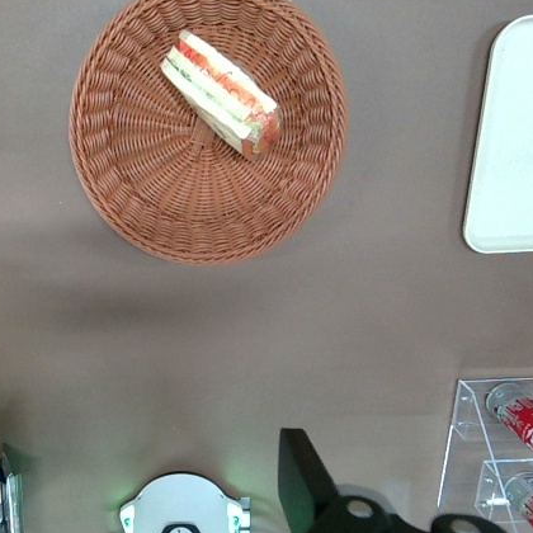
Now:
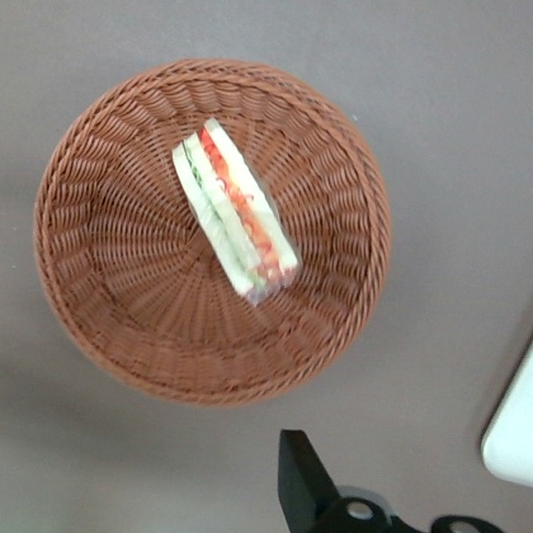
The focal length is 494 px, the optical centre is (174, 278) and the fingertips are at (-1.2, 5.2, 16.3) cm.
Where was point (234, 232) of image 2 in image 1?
[225, 101]
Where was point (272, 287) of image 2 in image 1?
[264, 129]
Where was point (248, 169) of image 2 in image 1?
[221, 55]
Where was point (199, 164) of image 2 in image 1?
[184, 66]
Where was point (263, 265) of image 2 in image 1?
[254, 113]
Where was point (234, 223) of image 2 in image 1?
[223, 95]
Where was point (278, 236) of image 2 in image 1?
[258, 91]
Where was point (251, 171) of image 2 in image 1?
[225, 56]
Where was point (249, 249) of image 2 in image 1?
[240, 107]
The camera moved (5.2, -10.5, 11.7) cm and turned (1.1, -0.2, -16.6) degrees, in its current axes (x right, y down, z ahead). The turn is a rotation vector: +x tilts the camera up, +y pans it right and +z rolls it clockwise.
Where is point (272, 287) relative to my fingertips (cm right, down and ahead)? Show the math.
In image 1: (264, 129)
Lens distortion: small
Corrected for the turn = (264, 129) rotated by (-1.1, 0.2, 16.6) degrees = (303, 171)
Disparity in y = 171 - 287 = -116 px
Pixels from centre = 171 - 278 = -107 px
Depth = (focal length × move down - pixels from centre × move ahead) / disparity = (494 × (-10.5) - (-107) × 11.7) / (-116) = (-5187 - (-1251.9)) / (-116) = -3935.1 / (-116) = 33.9 cm
Right of the camera = (x - centre x) × depth / focal length = (272 - 174) × 33.9 / 494 = 6.7 cm
Down from the camera = (y - centre y) × depth / focal length = (287 - 278) × 33.9 / 494 = 0.6 cm
From the fingertips = (right, down, depth) - fingertips = (6.7, 0.6, 33.9) - (-1.2, 5.2, 16.3) = (7.9, -4.6, 17.6) cm
If I closed now, would that point be between the fingertips? no
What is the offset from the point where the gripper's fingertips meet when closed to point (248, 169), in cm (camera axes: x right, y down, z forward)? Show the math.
In image 1: (221, 55)
Lens distortion: small
Corrected for the turn = (221, 55) rotated by (-1.1, 0.2, 16.6) degrees = (282, 89)
Disparity in y = 89 - 169 = -80 px
Pixels from centre = 89 - 278 = -189 px
Depth = (focal length × move down - pixels from centre × move ahead) / disparity = (494 × (-10.5) - (-189) × 11.7) / (-80) = (-5187 - (-2211.3)) / (-80) = -2975.7 / (-80) = 37.2 cm
Right of the camera = (x - centre x) × depth / focal length = (248 - 174) × 37.2 / 494 = 5.6 cm
Down from the camera = (y - centre y) × depth / focal length = (169 - 278) × 37.2 / 494 = -8.2 cm
From the fingertips = (right, down, depth) - fingertips = (5.6, -8.2, 37.2) - (-1.2, 5.2, 16.3) = (6.8, -13.4, 20.9) cm
If I closed now, would that point be between the fingertips? no
